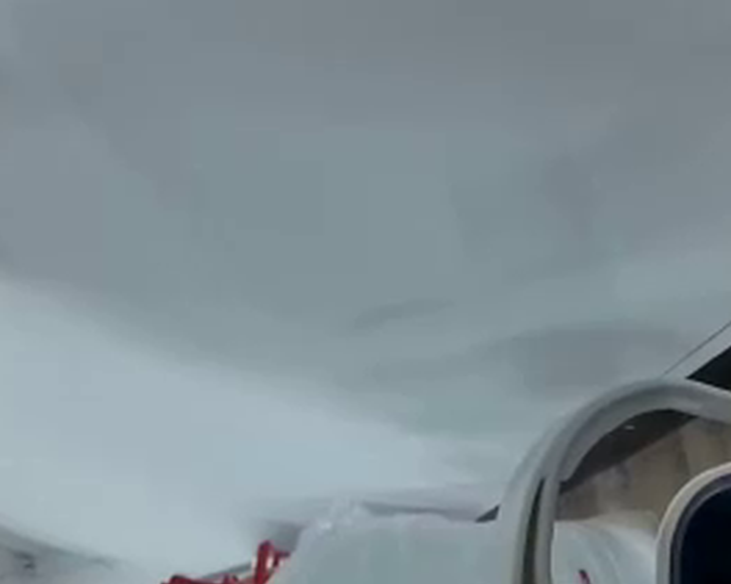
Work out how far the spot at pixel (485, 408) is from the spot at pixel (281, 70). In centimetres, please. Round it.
35

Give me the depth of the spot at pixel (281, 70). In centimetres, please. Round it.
20

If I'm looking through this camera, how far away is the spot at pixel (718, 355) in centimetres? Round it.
27

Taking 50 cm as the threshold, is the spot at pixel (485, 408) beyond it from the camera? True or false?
False.

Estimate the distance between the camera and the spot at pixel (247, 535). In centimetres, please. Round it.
92

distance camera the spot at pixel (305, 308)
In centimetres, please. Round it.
33

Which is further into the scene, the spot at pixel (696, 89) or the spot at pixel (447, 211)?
spot at pixel (447, 211)

